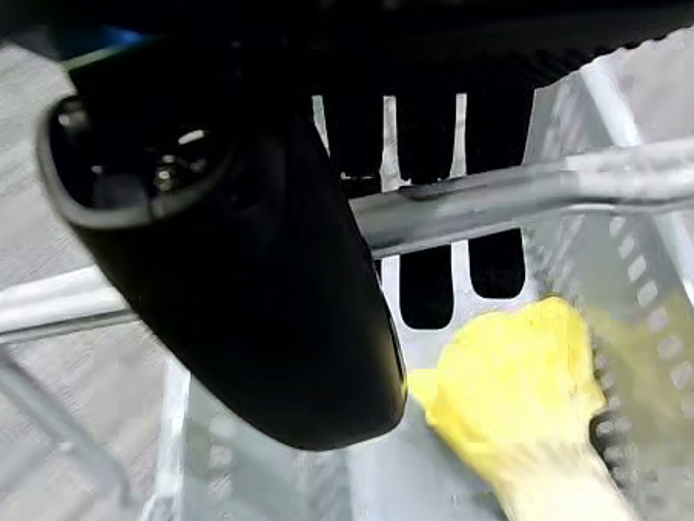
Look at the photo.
Q1. please estimate depth for the spot at pixel (651, 163)
No need to be exact. Tell me briefly.
A1. Close to 115 mm.

Q2. In three-dimensional space, how far apart are the spot at pixel (208, 484) and the spot at pixel (418, 243)? No need to be exact. Tell me briefly.
A2. It comes to 210 mm.

Q3. Of the spot at pixel (472, 507) and the spot at pixel (243, 360), is the latter farther from the camera? (Y/N)
A3. N

Q4. Compute the norm of the vector from the spot at pixel (243, 360) to the spot at pixel (315, 309). No need to be exact. Tell me briefly.
A4. Approximately 14 mm.

Q5. Which is nearer to the camera, would you say: the spot at pixel (418, 243) or the spot at pixel (208, 484)? Tell me briefly.
A5. The spot at pixel (418, 243), by the look of it.

Q6. Between the spot at pixel (426, 506) and the spot at pixel (651, 163), how far is it? No need to be exact. Tell me briefly.
A6. Around 287 mm.

Q7. Looking at this photo, what's the depth of the spot at pixel (315, 309)? No need to be exact. Tell me briefly.
A7. 68 mm.

Q8. Please report the distance between the lens and the spot at pixel (426, 506). No need to be exact. Tell me briefly.
A8. Roughly 325 mm from the viewpoint.

